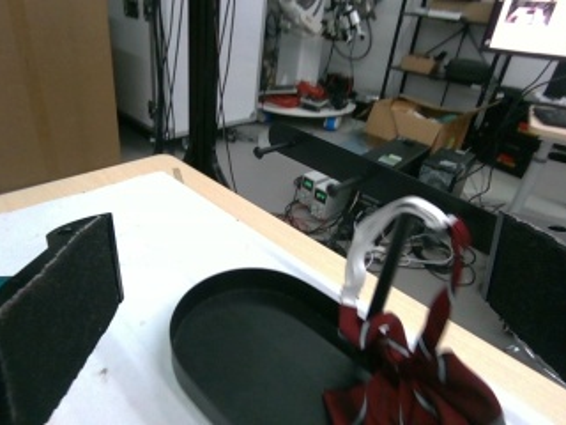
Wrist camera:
measured depth of pixel [460, 186]: 1.79 m
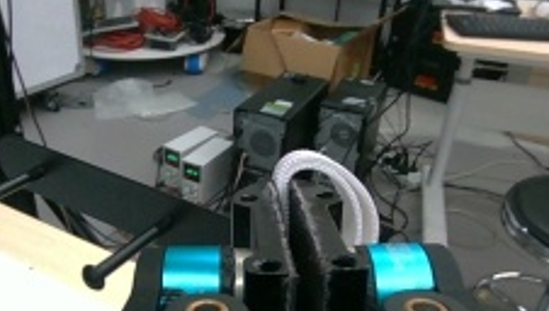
measured depth of pixel [380, 159]: 2.09 m
